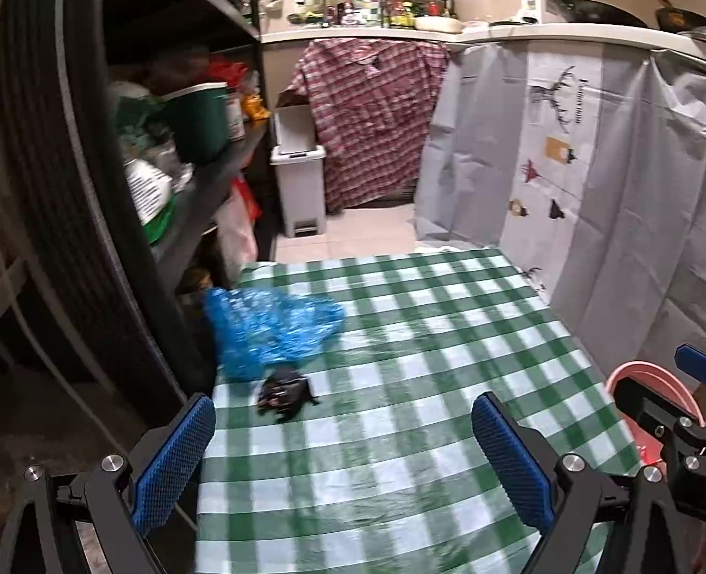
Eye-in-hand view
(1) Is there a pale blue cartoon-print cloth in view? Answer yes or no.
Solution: no
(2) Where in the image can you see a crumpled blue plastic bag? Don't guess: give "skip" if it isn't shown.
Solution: (271, 332)
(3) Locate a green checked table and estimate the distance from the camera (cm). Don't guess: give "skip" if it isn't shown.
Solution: (424, 382), 33.3 cm
